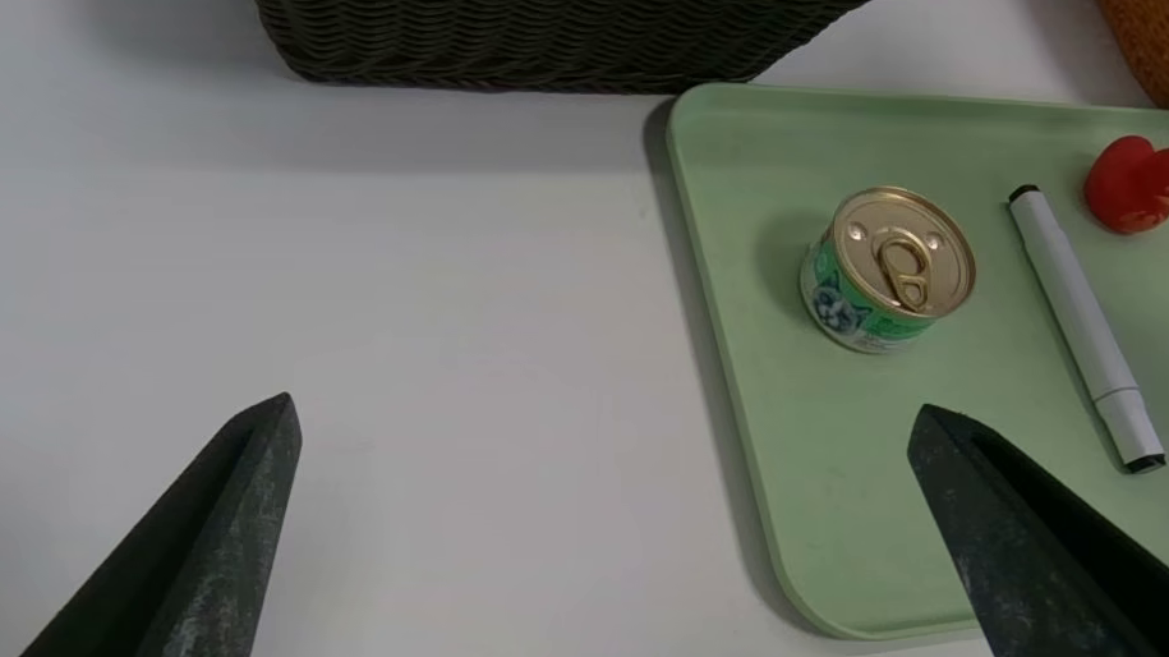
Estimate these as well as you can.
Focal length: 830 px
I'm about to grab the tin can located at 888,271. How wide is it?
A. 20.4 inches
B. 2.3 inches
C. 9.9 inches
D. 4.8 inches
B.

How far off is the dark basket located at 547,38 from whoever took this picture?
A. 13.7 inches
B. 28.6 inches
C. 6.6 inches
A.

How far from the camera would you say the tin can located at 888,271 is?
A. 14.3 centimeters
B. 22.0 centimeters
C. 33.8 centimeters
C.

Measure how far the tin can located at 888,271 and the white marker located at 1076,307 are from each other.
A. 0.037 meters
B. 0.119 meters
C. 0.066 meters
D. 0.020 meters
B.

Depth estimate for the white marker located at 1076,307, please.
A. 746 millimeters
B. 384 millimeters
B.

